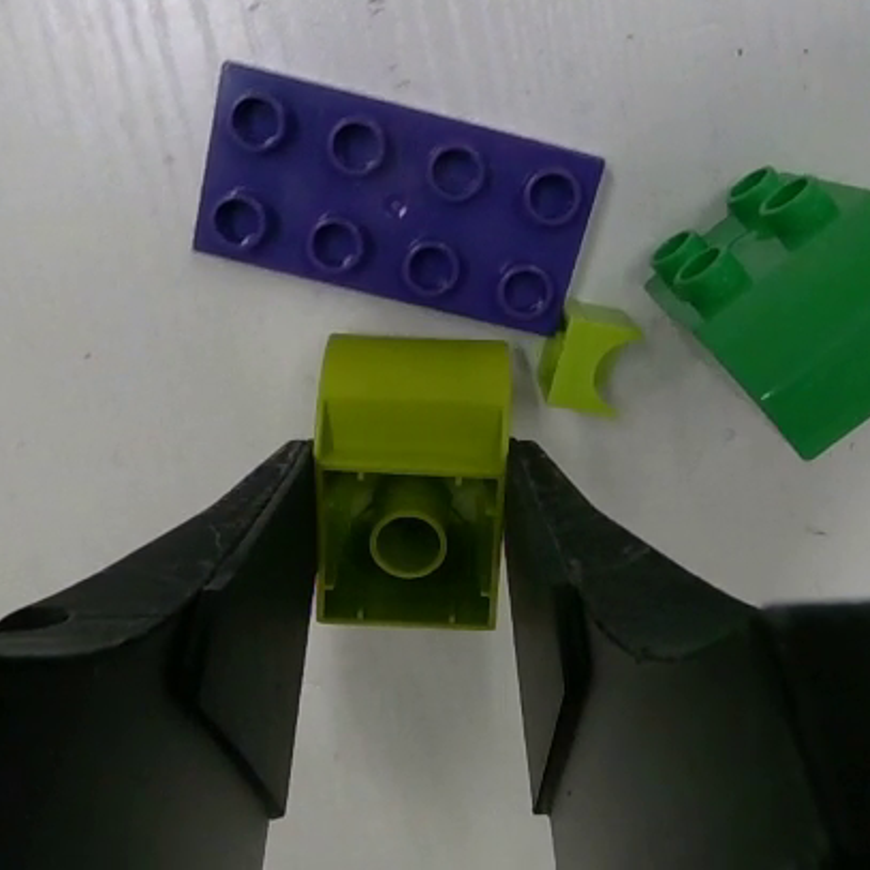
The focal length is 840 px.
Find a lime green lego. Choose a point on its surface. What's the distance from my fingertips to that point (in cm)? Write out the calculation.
Where the fingertips would meet: at (409, 460), depth ≈ 14.9 cm
Lime green lego: at (415, 411), depth ≈ 13.2 cm
Forward = object depth - fingertip depth = 13.2 - 14.9 = -1.7 cm
Right of the fingertips ≈ 0.2 cm
Down from the fingertips ≈ -1.0 cm
Distance = √(forward² + right² + down²) = √((-1.7)² + 0.2² + (-1.0)²) = 2.0 cm
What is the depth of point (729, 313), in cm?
12.0
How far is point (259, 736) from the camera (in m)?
0.098
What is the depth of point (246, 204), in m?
0.137
